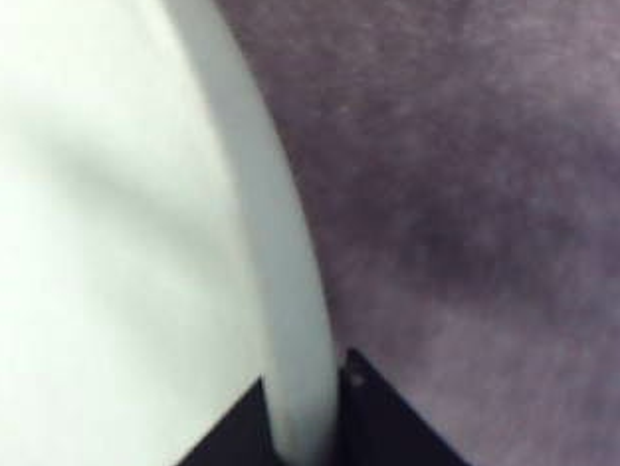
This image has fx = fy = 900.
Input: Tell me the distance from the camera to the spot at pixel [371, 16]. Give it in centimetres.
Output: About 17.9 cm
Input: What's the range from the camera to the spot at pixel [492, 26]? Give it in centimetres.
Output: About 16.6 cm
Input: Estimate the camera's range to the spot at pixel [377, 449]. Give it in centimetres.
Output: About 9.9 cm
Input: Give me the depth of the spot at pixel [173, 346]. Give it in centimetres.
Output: About 17.2 cm
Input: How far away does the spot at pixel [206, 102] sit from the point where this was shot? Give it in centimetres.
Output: About 9.9 cm
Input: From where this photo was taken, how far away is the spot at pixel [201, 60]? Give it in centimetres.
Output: About 10.1 cm
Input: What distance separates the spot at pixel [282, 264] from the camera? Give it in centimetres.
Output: About 10.2 cm
